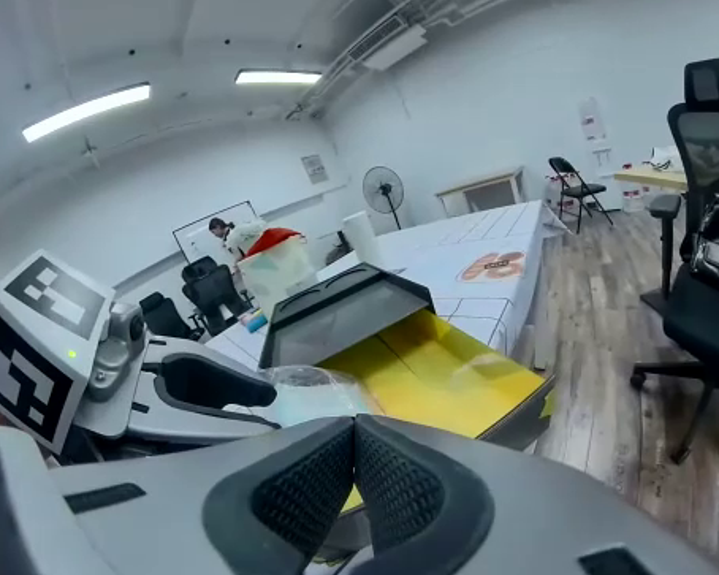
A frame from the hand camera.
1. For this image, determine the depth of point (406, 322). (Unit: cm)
Approx. 33.5 cm
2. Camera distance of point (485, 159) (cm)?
Approx. 291.8 cm
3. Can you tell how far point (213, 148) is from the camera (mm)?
Approx. 3099 mm
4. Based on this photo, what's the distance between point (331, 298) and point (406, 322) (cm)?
Approx. 12.3 cm
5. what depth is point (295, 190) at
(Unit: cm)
Approx. 401.3 cm
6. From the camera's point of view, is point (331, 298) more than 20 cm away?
Yep
